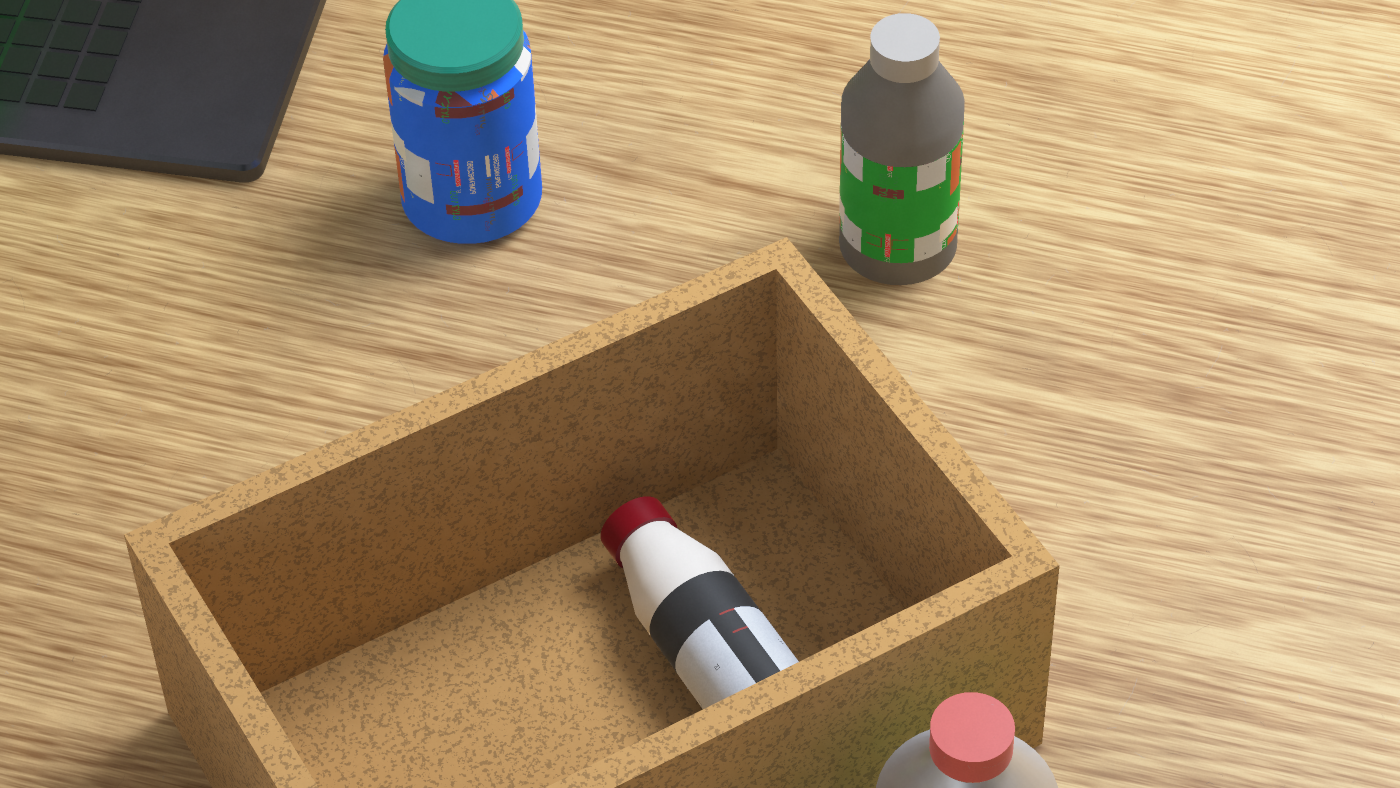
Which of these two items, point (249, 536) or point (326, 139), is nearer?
point (249, 536)

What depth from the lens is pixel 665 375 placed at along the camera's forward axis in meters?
1.40

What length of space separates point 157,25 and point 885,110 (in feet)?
1.29

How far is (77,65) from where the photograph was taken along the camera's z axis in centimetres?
163.0

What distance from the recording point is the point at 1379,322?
152.1 centimetres

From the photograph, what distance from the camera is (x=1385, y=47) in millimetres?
1635

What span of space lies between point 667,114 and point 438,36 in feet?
0.54

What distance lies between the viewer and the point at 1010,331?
1523 mm

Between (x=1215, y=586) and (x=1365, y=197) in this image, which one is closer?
(x=1215, y=586)

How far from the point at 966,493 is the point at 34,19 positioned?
1.940ft

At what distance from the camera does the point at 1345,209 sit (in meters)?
1.57

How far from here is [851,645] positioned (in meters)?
1.26

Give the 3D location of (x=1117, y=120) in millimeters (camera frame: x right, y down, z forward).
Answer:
(199, -130, 1607)

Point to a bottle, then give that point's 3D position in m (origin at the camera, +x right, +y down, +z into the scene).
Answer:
[901,156], at (0.088, -0.104, 1.478)

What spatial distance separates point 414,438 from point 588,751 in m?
0.15

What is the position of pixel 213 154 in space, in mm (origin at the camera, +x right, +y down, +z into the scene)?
(-229, -113, 1589)

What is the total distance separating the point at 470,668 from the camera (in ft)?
4.61

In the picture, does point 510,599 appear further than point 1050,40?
No
